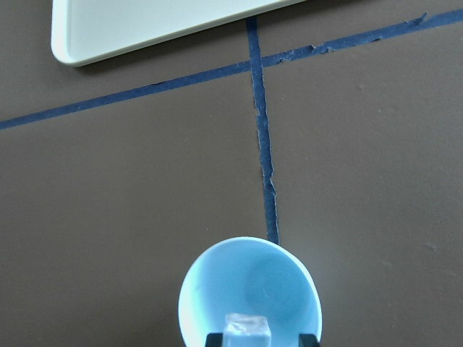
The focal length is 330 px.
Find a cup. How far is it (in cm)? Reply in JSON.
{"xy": [250, 289], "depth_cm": 24.1}
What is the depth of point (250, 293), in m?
0.241
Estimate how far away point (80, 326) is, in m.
0.298
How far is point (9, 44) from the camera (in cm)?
39.5
